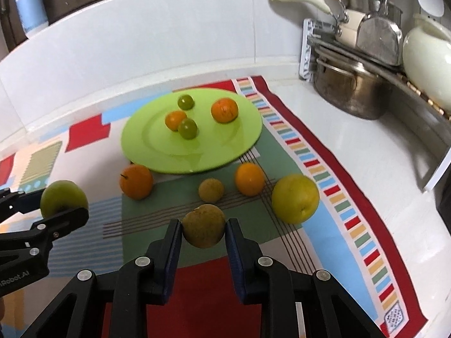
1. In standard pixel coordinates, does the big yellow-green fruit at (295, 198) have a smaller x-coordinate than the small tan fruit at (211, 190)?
no
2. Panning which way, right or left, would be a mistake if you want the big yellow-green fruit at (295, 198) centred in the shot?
left
